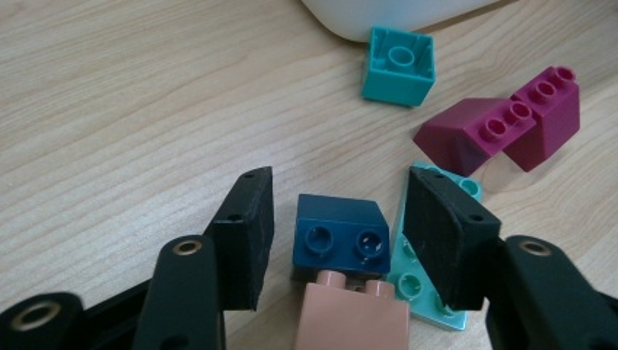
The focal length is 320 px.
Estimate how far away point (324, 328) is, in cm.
8.8
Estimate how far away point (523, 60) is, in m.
0.194
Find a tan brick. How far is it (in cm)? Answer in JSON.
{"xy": [353, 314], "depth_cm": 9.0}
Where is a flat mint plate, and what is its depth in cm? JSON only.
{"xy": [421, 285], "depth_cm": 11.4}
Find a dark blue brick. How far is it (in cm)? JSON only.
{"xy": [338, 235], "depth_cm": 10.5}
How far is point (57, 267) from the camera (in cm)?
11.9
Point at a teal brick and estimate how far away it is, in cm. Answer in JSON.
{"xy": [400, 66], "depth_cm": 15.3}
